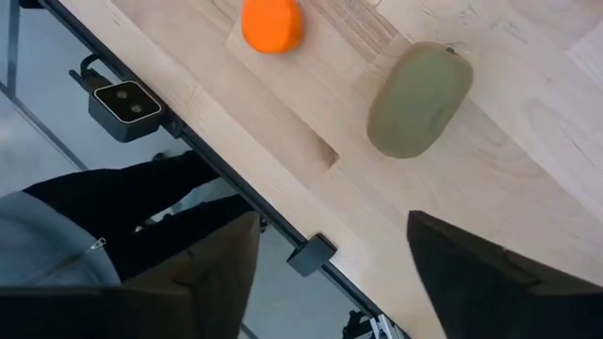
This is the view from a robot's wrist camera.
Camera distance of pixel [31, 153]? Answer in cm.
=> 219.8cm
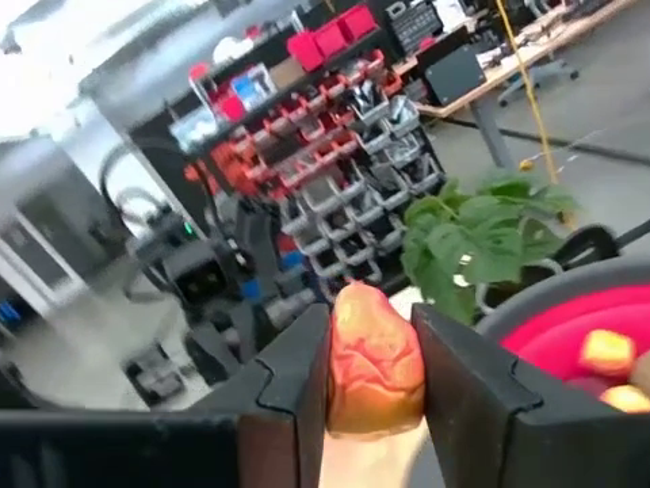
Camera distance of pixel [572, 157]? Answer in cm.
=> 282.0cm
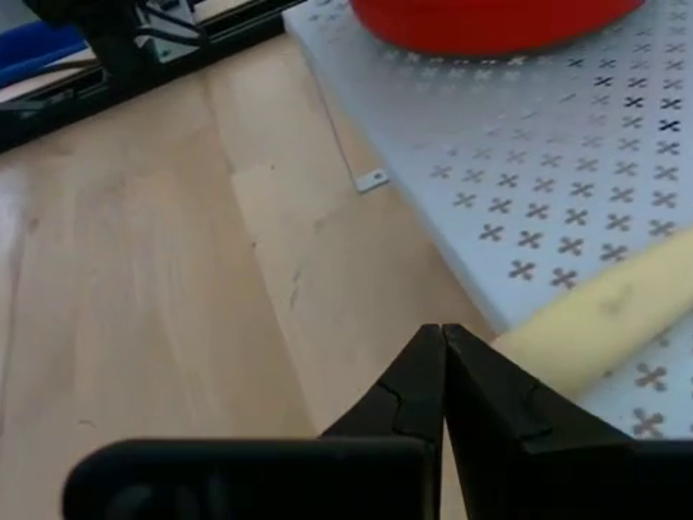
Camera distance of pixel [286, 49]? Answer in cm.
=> 52.5cm
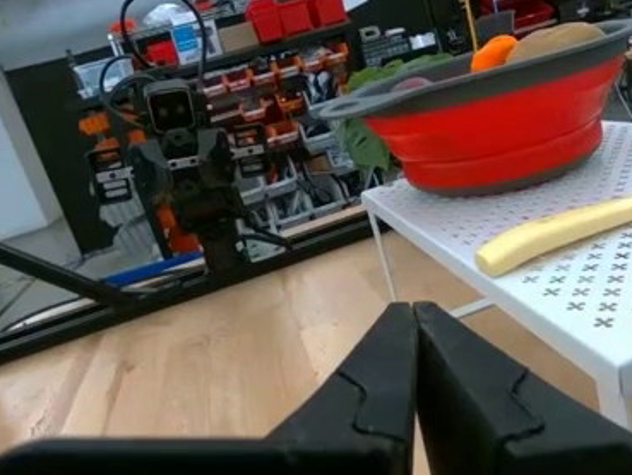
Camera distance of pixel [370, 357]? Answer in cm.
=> 7.8cm
